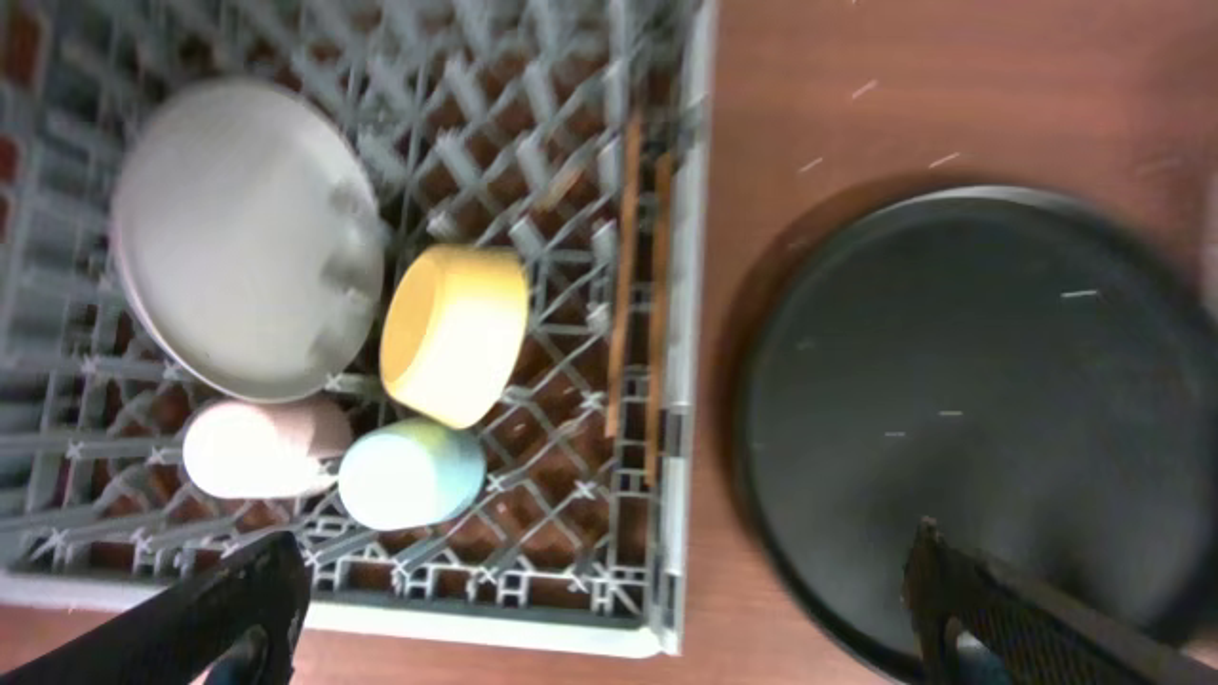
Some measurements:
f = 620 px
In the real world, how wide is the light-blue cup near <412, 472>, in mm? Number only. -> 59
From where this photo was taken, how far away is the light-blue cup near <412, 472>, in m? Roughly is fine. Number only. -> 0.35
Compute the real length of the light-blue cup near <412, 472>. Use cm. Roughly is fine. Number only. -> 9
